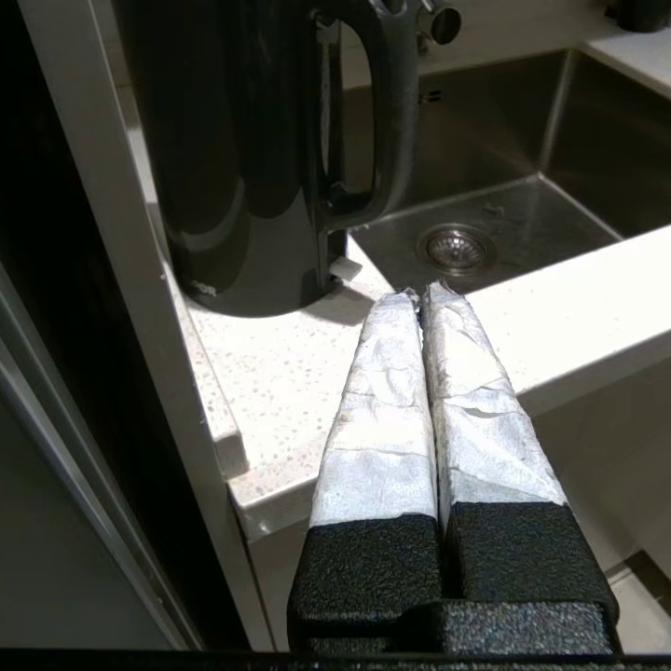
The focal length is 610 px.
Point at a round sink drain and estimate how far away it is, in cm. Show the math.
Pixel: (456, 248)
Endpoints: (417, 249), (493, 249)
Apparent size = 493 - 417 = 76 px
Physical size ≈ 11.0 cm
Depth = focal length × physical size / apparent size = 610 × 11.0 / 76 = 88.3 cm
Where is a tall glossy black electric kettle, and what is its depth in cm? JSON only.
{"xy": [232, 59], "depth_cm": 32.1}
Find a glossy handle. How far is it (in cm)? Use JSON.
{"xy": [393, 34], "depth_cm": 30.2}
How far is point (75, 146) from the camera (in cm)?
18.9
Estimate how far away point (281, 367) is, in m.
0.42
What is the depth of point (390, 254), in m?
0.86
